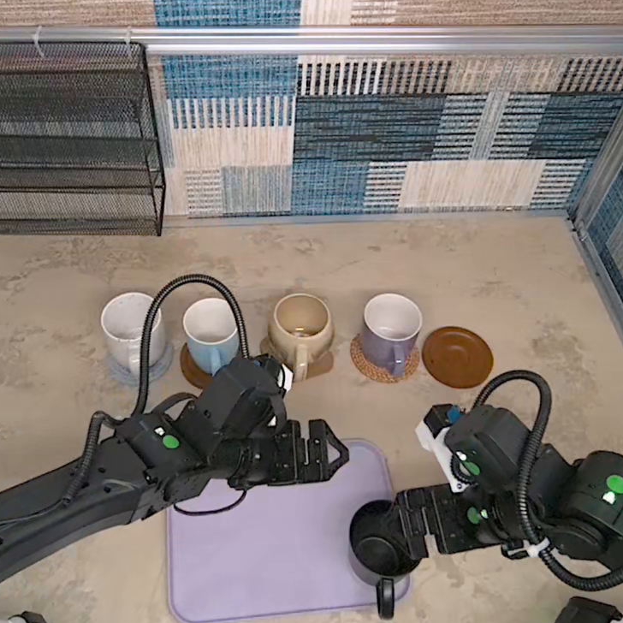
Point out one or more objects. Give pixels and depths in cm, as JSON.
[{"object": "white mug purple handle", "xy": [391, 322], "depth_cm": 101.5}, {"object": "woven rattan round coaster", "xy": [375, 371], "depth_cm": 101.2}, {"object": "dark brown round coaster", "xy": [460, 358], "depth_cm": 102.9}, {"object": "black wire shelf rack", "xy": [25, 138], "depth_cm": 111.5}]
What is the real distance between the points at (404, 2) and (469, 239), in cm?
45.1
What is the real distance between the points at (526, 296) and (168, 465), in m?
0.785
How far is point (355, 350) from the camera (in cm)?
104.3
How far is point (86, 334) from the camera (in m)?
1.072
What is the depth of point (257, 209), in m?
1.248
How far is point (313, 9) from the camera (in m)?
0.946
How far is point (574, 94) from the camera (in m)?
1.071
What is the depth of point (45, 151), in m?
1.136
